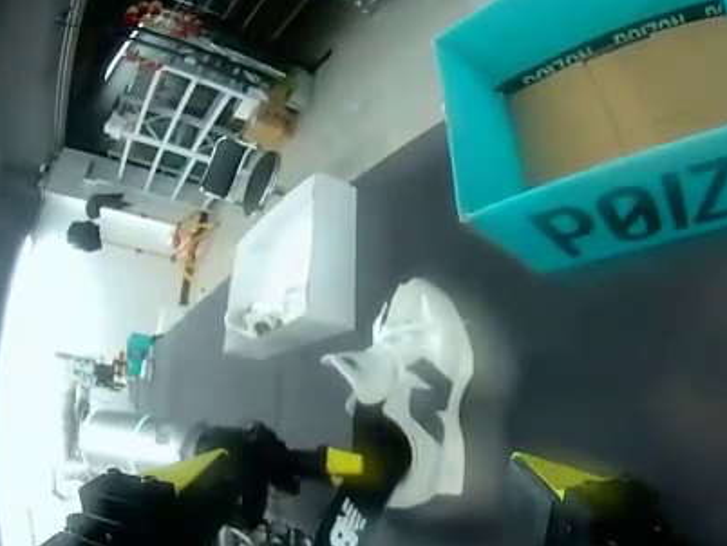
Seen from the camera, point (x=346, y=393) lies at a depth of 24 inches.
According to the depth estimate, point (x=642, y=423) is 10 inches from the camera.
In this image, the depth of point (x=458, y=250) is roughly 20 inches.
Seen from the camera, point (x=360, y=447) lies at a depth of 15 inches.
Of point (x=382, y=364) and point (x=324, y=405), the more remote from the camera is point (x=324, y=405).
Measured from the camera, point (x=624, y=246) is 12 inches away.
